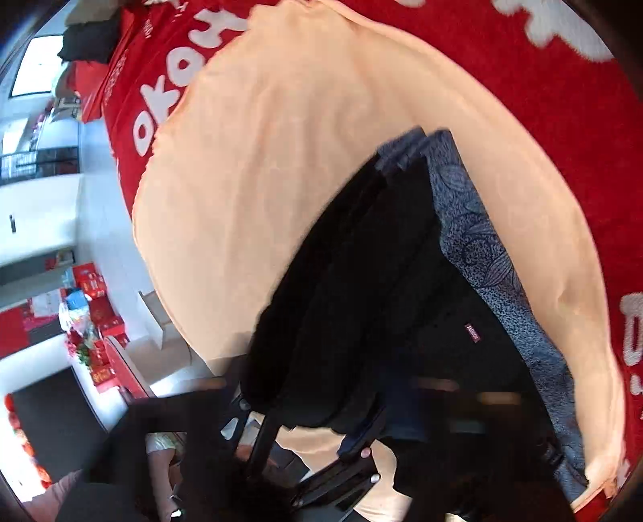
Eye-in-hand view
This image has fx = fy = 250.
Question: How far back is the spot at pixel (257,190) relative to the spot at pixel (410,118), as seen by the camera, in millimetres? Roughly is fine.
Answer: About 64 millimeters further away.

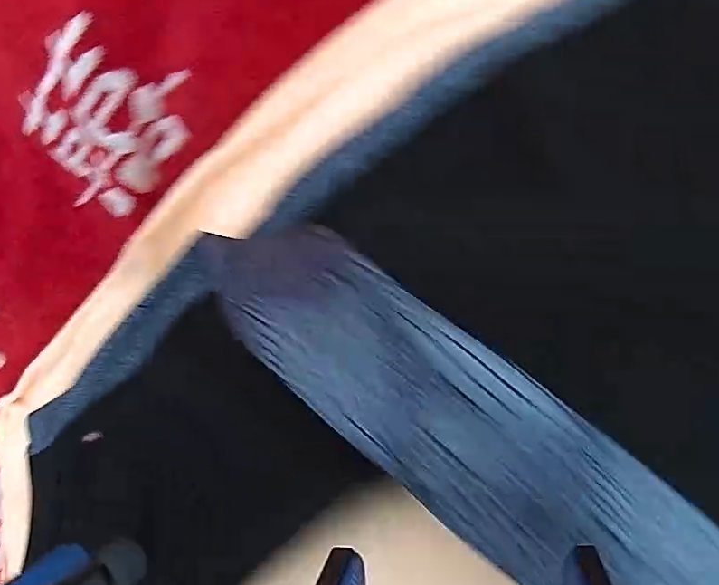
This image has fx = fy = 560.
Question: How far back is the spot at pixel (439,15) relative to the spot at pixel (386,544), as seen by the camera, in millimetres? Roughly is fine.
Answer: About 97 millimeters further away.

